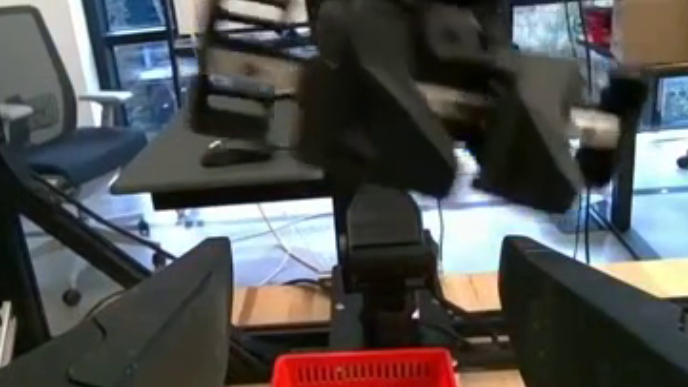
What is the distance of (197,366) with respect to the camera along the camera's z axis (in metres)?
0.084

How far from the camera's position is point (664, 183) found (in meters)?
3.063

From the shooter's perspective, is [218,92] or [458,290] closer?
[218,92]

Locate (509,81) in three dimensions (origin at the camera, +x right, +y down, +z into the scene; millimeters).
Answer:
(61, -42, 230)

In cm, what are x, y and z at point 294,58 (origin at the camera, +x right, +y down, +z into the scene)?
(-1.9, -5.2, 23.2)

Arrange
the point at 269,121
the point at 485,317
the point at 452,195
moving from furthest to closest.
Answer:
the point at 485,317
the point at 269,121
the point at 452,195

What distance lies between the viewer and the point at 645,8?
208.2 centimetres

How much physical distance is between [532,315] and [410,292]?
0.513m

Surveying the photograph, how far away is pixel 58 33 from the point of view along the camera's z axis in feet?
10.535

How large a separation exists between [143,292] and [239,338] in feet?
1.814

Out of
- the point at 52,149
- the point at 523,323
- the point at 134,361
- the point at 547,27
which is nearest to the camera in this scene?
the point at 134,361

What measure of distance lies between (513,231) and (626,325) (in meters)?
2.758

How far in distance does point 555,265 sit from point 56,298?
2459mm

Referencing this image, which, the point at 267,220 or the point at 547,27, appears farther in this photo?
the point at 547,27

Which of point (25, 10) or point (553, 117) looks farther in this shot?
point (25, 10)

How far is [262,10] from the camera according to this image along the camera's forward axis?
0.727 ft

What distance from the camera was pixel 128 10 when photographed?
3398mm

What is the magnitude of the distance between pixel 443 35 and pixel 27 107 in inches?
93.56

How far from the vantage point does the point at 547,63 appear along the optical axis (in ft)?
0.768

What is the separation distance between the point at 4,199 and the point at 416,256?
0.377m

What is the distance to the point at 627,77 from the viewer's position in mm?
257

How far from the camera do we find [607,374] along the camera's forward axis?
0.076 meters

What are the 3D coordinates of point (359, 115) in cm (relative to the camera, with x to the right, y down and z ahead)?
(0.5, -2.8, 21.5)
